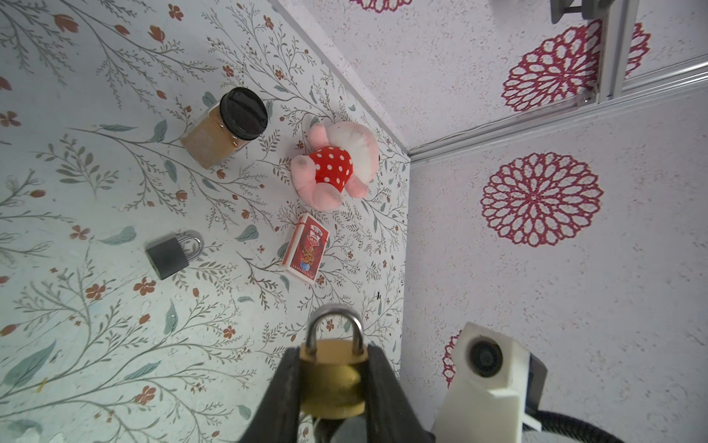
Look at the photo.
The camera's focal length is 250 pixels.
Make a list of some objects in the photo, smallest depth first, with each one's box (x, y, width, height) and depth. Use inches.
1. jar with black lid: [181, 87, 87, 82]; 8.9 in
2. black padlock: [146, 235, 58, 45]; 10.0 in
3. red card box: [282, 213, 47, 70]; 14.8 in
4. pink plush toy: [291, 122, 88, 90]; 15.7 in

